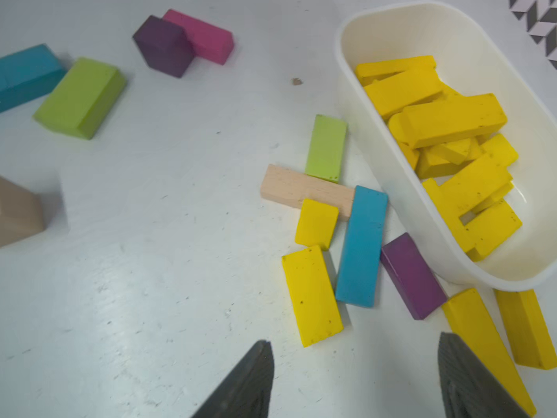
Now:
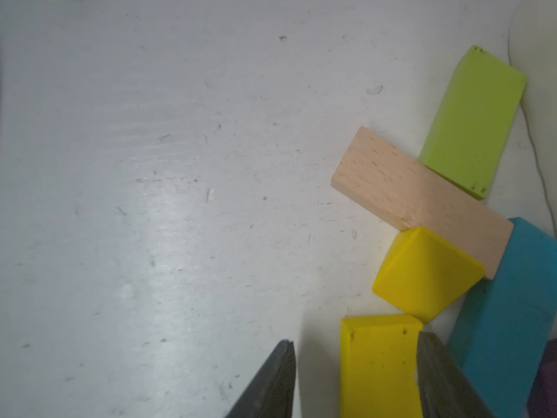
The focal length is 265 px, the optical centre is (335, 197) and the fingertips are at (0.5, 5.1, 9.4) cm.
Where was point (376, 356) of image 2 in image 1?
[298, 264]
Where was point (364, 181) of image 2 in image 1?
[276, 188]
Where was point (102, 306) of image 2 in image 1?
[148, 290]
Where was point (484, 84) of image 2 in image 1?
[325, 131]
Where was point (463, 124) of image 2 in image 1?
[318, 151]
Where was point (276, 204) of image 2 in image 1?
[234, 214]
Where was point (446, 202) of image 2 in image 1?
[319, 188]
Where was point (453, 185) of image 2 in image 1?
[321, 179]
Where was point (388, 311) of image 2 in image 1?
[304, 248]
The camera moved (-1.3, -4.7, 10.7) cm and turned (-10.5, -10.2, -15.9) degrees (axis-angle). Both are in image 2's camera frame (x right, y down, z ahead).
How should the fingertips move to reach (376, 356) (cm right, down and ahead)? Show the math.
In image 1: (298, 264)
Lens distortion: small
With the camera's turn undone = (298, 264) rotated by (10.5, 10.2, 15.9) degrees = (336, 208)
Disparity in y = 208 − 356 = -148 px
Pixels from centre = 208 − 197 = 11 px
Depth = (focal length × move down − pixels from centre × move ahead) / disparity = (265 × (-4.7) − 11 × 10.7) / (-148) = (-1245.5 − 117.7) / (-148) = -1363.2 / (-148) = 9.2 cm
Right of the camera ≈ 1.4 cm
Down from the camera ≈ 5.2 cm
From the fingertips = (right, down, depth) − fingertips = (1.4, 5.2, 9.2) − (0.5, 5.1, 9.4) = (0.9, 0.1, -0.2) cm
Would the fingertips close on that exact spot? yes
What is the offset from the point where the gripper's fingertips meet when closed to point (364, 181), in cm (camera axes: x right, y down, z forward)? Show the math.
In image 1: (276, 188)
Lens distortion: small
With the camera's turn undone = (276, 188) rotated by (10.5, 10.2, 15.9) degrees = (334, 130)
Disparity in y = 130 − 181 = -51 px
Pixels from centre = 130 − 197 = -67 px
Depth = (focal length × move down − pixels from centre × move ahead) / disparity = (265 × (-4.7) − (-67) × 10.7) / (-51) = (-1245.5 − (-716.9)) / (-51) = -528.6 / (-51) = 10.4 cm
Right of the camera = (x − centre x) × depth / focal length = (364 − 335) × 10.4 / 265 = 1.1 cm
Down from the camera = (y − centre y) × depth / focal length = (181 − 197) × 10.4 / 265 = -0.6 cm
From the fingertips = (right, down, depth) − fingertips = (1.1, -0.6, 10.4) − (0.5, 5.1, 9.4) = (0.6, -5.7, 1.0) cm
Would the fingertips close on that exact spot? no
